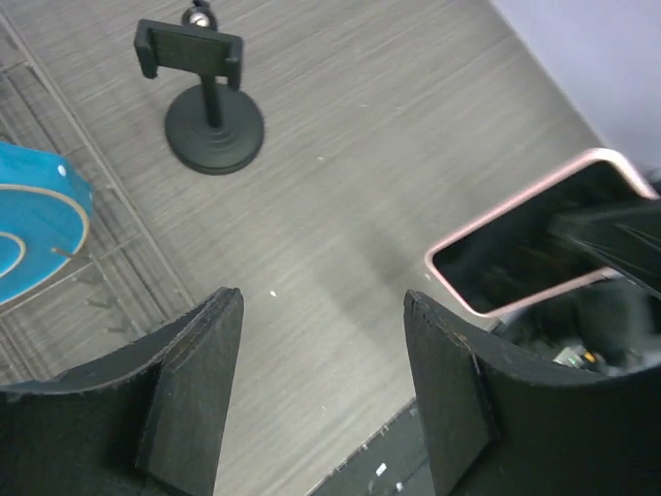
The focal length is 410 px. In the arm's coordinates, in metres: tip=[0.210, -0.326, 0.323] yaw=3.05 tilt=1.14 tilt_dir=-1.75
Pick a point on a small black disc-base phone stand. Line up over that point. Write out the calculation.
Small black disc-base phone stand: at (214, 123)
Where the gripper would land: (269, 336)
Error right in the picture ≈ -0.071 m
Error up in the picture ≈ 0.227 m
Picture right, in the arm's axes = (cos(yaw), sin(yaw)) = (cos(3.05), sin(3.05)) = (-0.996, 0.091)
Picture up, in the arm's axes = (-sin(yaw), cos(yaw)) = (-0.091, -0.996)
Move = error right × picture right + error up × picture up = -0.071 × (-0.996, 0.091) + 0.227 × (-0.091, -0.996) = (0.050, -0.233) m
New position = tip + move = (0.210, -0.326) + (0.050, -0.233) = (0.260, -0.559) m
Length of the move = √(0.050² + (-0.233)²) = 0.238 m
Already lined up (within 0.02 m)? 0.238 ≥ 0.02, so no
